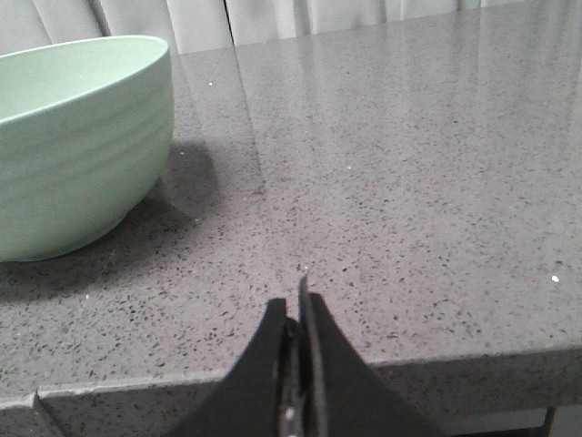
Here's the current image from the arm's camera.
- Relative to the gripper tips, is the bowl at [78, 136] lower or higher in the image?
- higher
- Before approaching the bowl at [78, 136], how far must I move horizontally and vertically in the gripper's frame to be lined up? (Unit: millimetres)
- left: 100 millimetres, then up: 29 millimetres
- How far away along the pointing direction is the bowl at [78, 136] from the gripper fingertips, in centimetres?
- approximately 10.7 centimetres
